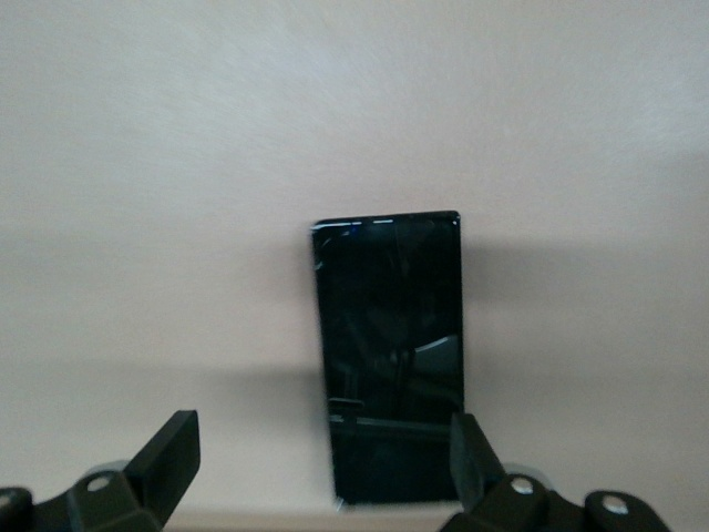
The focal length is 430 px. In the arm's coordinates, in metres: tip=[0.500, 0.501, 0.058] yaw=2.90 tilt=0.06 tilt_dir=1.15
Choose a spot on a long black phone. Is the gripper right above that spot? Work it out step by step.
Long black phone: at (391, 360)
Spot straight below the gripper: (335, 368)
Gap right in the picture: about 0.028 m
Gap up in the picture: about 0.004 m
Picture right, in the arm's axes = (cos(yaw), sin(yaw)) = (cos(2.90), sin(2.90)) = (-0.971, 0.239)
Picture up, in the arm's axes = (-sin(yaw), cos(yaw)) = (-0.239, -0.971)
Move = gap right * picture right + gap up * picture up = 0.028 * (-0.971, 0.239) + 0.004 * (-0.239, -0.971) = (-0.028, 0.003) m
Goal = tip + move = (0.500, 0.501) + (-0.028, 0.003) = (0.472, 0.504) m
Distance to move = sqrt((-0.028)^2 + 0.003^2) = 0.028 m
Lined up (within 0.02 m)? 0.028 >= 0.02, so no
